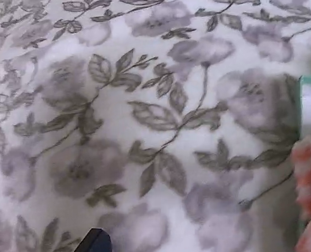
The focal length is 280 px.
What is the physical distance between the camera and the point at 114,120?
0.887 feet

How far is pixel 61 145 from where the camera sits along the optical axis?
0.883 feet

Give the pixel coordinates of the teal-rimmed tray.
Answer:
(304,105)

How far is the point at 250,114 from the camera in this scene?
244 millimetres

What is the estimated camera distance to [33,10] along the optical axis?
0.43 metres

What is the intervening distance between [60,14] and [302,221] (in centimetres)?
41.7

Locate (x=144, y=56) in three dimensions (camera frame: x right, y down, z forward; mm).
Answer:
(-14, -78, 306)

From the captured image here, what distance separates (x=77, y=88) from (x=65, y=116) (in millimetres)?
36

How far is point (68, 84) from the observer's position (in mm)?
309

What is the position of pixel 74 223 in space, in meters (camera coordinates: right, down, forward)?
(-0.074, 0.082, 0.227)

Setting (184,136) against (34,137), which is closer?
(184,136)

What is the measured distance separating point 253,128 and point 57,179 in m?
0.19

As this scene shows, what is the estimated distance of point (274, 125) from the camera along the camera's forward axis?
0.23 meters

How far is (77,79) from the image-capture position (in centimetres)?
31.0

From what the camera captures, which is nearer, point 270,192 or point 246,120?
point 270,192

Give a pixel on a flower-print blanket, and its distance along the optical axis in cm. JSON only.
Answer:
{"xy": [110, 97], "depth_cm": 28.6}

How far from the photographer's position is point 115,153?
0.827 ft

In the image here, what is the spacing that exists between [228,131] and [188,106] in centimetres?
4.6

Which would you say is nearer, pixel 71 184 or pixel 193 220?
pixel 193 220
